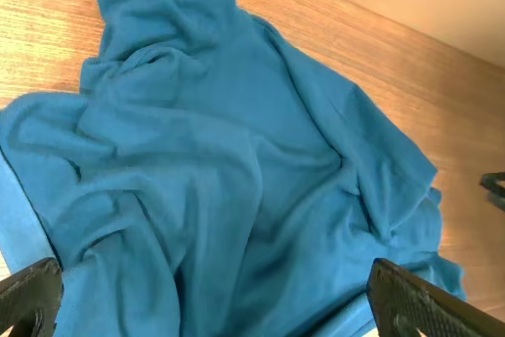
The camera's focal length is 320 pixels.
Moving straight along its axis, the tool tip reaches the level of the blue garment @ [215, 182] after 204 mm.
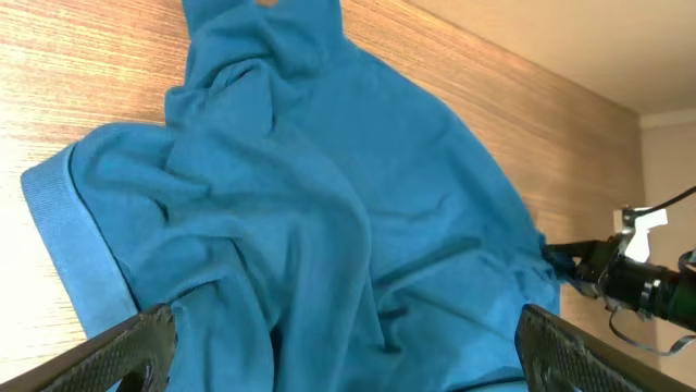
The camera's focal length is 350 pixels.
Moving straight along its axis, the tool tip reaches the level of the blue garment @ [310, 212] after 201 mm.
